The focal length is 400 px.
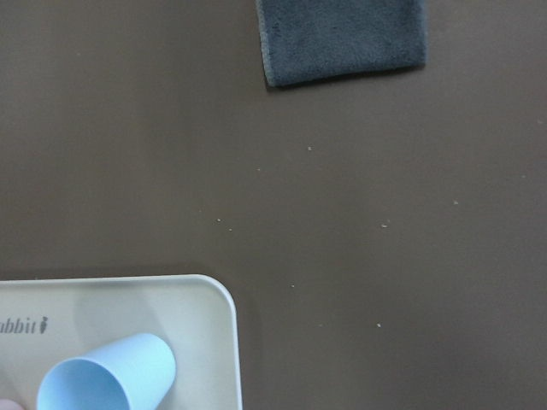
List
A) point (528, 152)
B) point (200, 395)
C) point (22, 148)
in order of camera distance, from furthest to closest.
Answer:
point (22, 148), point (200, 395), point (528, 152)

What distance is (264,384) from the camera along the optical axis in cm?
32.6

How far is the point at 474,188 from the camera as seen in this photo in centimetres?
28.9

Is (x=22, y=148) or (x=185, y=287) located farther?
(x=22, y=148)

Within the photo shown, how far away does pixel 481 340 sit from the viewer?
29.0 centimetres

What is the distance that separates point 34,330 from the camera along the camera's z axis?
374 mm

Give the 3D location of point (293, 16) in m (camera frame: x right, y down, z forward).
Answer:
(0.015, -0.145, 0.305)

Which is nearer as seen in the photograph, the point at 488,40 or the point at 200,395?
the point at 488,40

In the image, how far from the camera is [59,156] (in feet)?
1.201

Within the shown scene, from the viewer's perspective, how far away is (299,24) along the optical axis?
0.999 feet

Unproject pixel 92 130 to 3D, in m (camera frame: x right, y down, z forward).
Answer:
(-0.165, -0.067, 0.358)

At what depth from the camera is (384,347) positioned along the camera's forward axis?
0.305 metres

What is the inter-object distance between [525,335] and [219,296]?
0.232m

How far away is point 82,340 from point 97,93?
22.6 cm

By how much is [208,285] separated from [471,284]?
205 mm

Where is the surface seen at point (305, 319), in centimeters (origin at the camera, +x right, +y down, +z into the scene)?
(2.5, 9.3, 31.8)

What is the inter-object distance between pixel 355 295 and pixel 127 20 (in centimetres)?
30.5

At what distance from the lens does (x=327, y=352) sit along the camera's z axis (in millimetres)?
314

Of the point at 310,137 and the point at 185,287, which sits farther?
the point at 185,287

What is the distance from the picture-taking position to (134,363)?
29.5cm

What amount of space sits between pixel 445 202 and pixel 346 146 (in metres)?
0.085

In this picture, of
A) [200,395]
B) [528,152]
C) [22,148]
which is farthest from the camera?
[22,148]

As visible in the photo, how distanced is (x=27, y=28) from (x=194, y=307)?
30.5 cm
